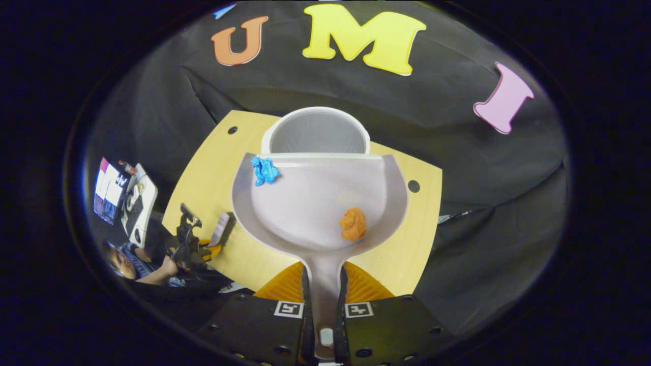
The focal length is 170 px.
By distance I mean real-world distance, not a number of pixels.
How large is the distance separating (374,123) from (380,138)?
0.088m

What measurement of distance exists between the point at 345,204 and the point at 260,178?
0.357 ft

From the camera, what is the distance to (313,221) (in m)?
0.174

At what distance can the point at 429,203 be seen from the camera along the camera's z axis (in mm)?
519

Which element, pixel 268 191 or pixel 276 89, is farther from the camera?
pixel 276 89

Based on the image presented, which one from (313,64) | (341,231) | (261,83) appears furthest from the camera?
(261,83)

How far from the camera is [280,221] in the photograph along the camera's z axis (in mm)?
170

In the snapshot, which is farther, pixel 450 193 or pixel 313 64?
pixel 450 193

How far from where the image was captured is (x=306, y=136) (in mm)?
418

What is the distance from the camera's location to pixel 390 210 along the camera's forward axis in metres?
0.171

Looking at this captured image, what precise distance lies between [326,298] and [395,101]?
0.544m

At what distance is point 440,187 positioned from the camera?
54.4cm

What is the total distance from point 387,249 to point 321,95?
63.1 cm

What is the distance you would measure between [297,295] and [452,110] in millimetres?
559

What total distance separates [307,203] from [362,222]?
0.066 meters

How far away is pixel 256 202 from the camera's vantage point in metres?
0.176

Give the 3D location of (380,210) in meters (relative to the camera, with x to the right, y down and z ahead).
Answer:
(0.064, 0.031, 0.182)

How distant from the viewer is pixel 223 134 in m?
0.615

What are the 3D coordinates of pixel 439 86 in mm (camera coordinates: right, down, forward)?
(299, -302, 267)

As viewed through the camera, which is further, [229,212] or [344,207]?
[229,212]

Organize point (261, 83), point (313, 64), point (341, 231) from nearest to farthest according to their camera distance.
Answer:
point (341, 231) → point (313, 64) → point (261, 83)

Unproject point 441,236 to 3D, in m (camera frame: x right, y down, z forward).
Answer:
(0.728, 0.355, 0.803)

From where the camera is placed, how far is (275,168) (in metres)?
0.195
